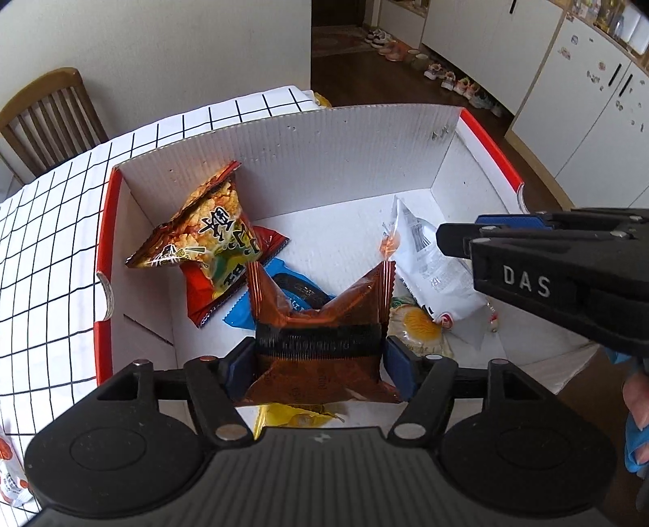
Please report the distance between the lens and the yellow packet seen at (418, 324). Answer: Roughly 7.2 inches from the viewpoint.
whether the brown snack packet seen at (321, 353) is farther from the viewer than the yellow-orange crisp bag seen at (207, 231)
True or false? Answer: False.
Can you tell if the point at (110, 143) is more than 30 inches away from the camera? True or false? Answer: False.
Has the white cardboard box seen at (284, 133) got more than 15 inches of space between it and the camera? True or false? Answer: False.
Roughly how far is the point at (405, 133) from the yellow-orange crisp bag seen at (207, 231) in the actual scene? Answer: Approximately 6.1 inches.
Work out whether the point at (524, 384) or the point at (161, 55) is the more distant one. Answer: The point at (161, 55) is more distant.
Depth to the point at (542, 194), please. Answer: Approximately 46.7 inches.
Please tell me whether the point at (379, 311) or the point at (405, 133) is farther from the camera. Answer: Farther: the point at (405, 133)
